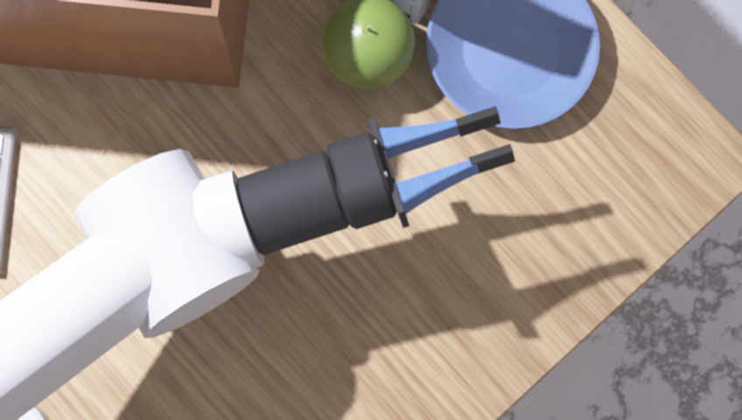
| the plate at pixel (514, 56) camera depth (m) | 1.41 |
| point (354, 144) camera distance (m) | 1.25 |
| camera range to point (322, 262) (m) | 1.38 |
